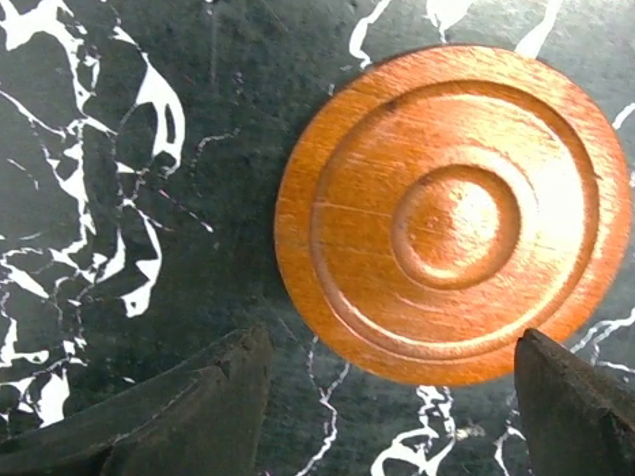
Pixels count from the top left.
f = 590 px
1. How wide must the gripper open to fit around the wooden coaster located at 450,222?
about 0.108m
